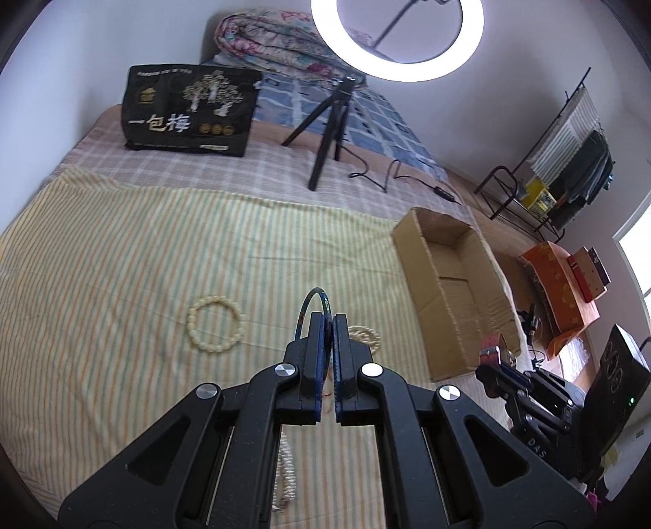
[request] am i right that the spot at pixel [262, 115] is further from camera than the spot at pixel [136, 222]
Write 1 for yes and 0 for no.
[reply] 1
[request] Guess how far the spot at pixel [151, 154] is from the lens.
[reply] Around 31.2 centimetres.
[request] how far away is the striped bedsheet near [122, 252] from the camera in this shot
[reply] Looks like 21.1 centimetres.
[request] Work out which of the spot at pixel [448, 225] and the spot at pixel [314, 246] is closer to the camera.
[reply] The closer one is the spot at pixel [314, 246].
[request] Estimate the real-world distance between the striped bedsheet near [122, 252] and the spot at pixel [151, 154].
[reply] Somewhere around 20.1 centimetres.
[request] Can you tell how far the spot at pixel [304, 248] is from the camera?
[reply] Roughly 31.7 centimetres from the viewpoint.
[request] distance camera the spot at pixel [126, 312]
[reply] 18.3 centimetres or so.
